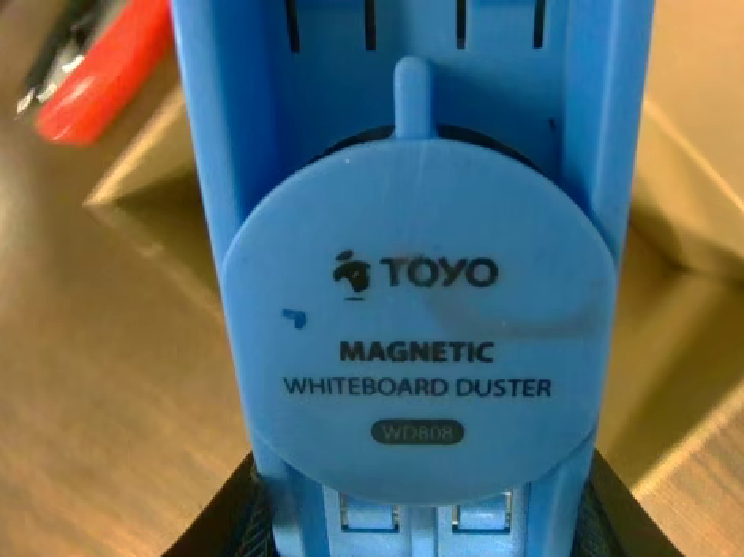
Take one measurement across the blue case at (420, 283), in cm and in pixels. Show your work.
Actual span ~ 4.4 cm
Opposite edges: (221, 283), (615, 283)
Apparent span = 615 - 221 = 394 px
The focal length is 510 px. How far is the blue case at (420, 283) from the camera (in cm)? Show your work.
Distance = focal length * actual span / apparent span = 510 * 4.4 / 394 = 5.7 cm
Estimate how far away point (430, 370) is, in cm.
6.0
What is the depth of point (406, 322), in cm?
5.8
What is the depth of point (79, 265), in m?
0.256
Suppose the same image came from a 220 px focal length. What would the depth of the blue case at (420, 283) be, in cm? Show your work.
Distance = focal length * actual span / apparent span = 220 * 4.4 / 394 = 2.5 cm
